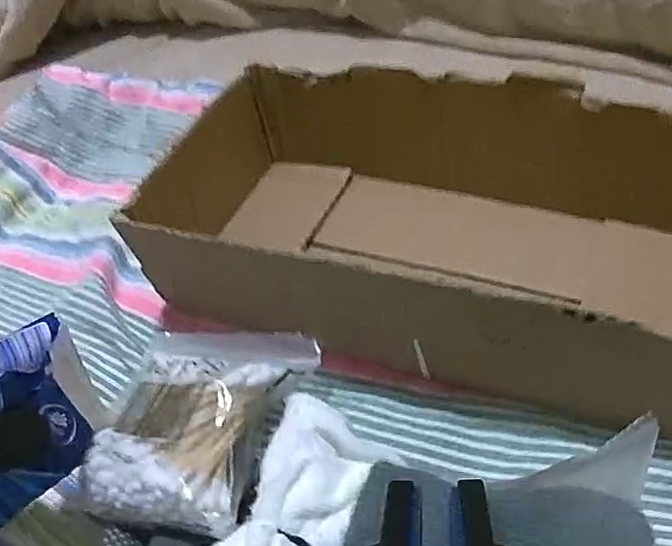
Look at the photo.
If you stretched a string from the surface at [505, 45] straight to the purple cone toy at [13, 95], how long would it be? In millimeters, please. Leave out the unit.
no purple cone toy in this image

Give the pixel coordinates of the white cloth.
[287, 535]

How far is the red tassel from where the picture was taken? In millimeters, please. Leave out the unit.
no red tassel visible

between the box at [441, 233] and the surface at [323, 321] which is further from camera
box at [441, 233]

